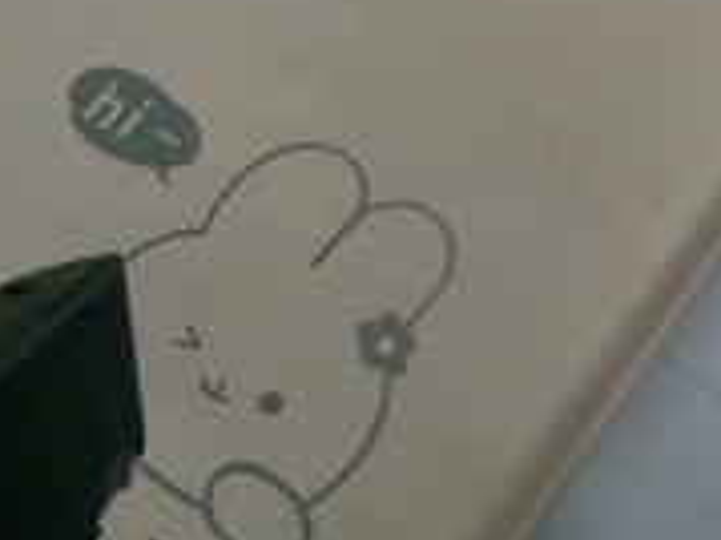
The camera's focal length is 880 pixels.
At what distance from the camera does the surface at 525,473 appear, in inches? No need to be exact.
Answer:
7 inches
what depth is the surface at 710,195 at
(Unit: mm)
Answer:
181 millimeters
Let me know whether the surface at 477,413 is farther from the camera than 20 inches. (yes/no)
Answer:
no
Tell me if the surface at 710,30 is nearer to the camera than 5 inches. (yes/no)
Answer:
no
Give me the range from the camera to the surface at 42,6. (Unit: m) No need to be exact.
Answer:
0.21 meters
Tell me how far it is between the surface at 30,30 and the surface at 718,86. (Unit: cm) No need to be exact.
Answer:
16 centimeters
